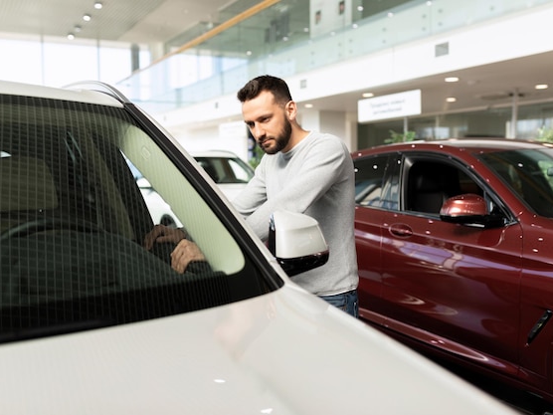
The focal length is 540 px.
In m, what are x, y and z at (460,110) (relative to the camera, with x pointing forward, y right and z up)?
(16.56, 5.62, 2.94)

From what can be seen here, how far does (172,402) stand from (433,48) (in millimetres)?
10445

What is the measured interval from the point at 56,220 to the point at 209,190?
1.35 ft

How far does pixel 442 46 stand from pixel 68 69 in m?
22.2

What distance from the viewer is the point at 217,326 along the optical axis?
113 centimetres

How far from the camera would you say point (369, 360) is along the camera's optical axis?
3.51 feet

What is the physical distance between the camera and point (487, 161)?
3.42 metres

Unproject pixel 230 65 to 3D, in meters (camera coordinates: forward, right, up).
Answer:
(17.93, -1.54, 4.72)

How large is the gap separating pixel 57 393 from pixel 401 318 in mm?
3019

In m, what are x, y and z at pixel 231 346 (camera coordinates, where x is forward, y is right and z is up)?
(1.06, -0.09, -0.27)

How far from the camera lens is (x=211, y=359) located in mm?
1007

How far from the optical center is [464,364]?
321cm

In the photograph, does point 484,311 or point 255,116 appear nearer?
point 255,116

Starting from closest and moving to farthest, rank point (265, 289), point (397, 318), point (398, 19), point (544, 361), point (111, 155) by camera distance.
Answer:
point (265, 289) → point (111, 155) → point (544, 361) → point (397, 318) → point (398, 19)

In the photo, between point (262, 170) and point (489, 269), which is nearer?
point (262, 170)

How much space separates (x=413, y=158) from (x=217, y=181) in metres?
4.41

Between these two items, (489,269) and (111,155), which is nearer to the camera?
(111,155)

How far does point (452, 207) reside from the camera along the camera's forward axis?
313 cm

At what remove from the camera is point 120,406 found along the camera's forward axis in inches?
33.5

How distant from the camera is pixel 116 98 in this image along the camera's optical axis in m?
1.69

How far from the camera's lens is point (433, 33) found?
33.9ft

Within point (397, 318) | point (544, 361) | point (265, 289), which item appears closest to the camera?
point (265, 289)

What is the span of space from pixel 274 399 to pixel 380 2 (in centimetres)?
1191
